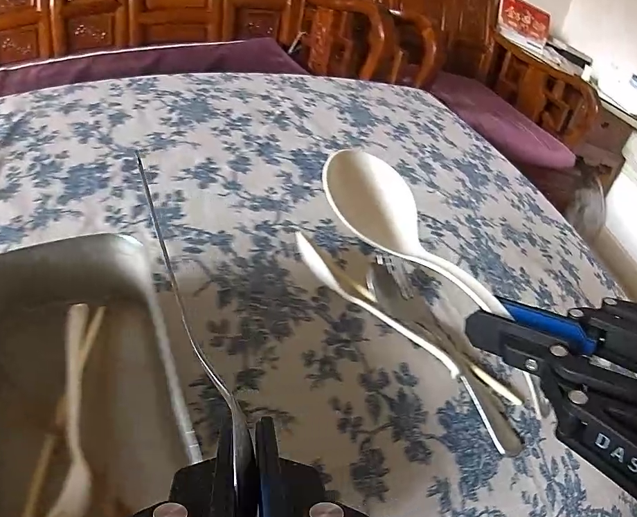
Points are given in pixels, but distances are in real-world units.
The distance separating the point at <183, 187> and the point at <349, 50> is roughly 66.9 centimetres.
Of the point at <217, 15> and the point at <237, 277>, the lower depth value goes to the point at <237, 277>.
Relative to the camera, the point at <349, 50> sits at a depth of 86.5 centimetres.
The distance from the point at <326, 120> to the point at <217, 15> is 80.1 centimetres.
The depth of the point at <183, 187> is 36.5 centimetres.
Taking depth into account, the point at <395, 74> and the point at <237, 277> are 81.5 centimetres apart.
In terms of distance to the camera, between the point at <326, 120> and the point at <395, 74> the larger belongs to the point at <395, 74>.
